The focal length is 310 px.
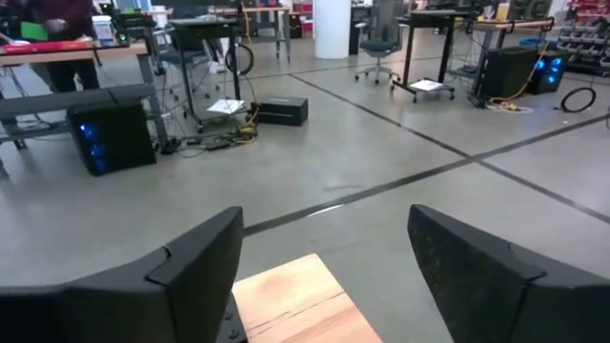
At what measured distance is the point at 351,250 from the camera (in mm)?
1614

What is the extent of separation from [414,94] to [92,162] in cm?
355.7

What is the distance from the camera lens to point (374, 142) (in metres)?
2.81

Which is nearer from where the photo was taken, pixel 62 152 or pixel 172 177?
pixel 172 177

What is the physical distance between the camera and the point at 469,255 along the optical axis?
0.07 meters

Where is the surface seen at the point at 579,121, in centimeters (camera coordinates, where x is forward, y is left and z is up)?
(323.5, -292.2, 51.0)

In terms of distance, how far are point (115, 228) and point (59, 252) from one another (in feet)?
0.90

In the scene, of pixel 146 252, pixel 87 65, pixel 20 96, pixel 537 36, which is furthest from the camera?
pixel 537 36

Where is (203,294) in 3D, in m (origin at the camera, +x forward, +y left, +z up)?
(0.073, 0.023, -0.030)

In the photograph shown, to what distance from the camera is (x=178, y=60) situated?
3135mm

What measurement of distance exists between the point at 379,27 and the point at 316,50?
6.086 ft

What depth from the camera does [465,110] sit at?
139.65 inches

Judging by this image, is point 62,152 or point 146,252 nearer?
point 146,252

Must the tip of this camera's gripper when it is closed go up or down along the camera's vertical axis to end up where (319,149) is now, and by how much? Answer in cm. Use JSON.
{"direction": "up", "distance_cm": 19.8}

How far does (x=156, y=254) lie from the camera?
70 mm

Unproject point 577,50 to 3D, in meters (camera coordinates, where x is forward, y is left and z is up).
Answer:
(4.396, -3.926, 1.714)

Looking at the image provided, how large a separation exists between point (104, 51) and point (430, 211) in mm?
2715

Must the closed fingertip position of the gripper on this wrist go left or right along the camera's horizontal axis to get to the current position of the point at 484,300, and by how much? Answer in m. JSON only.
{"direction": "right", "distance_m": 0.031}

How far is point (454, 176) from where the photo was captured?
227.5cm

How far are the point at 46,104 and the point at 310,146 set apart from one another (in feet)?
6.46

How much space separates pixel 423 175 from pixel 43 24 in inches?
117.77

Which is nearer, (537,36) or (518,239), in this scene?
(518,239)

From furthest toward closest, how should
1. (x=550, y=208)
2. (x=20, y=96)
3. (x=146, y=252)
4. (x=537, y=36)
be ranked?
(x=537, y=36), (x=20, y=96), (x=550, y=208), (x=146, y=252)

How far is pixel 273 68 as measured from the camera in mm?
5493

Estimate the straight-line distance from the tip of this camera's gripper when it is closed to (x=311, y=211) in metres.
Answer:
1.82

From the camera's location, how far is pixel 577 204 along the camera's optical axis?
77.56 inches

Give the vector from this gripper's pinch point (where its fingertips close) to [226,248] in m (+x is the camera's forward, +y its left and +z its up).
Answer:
(-0.022, 0.032, -0.004)
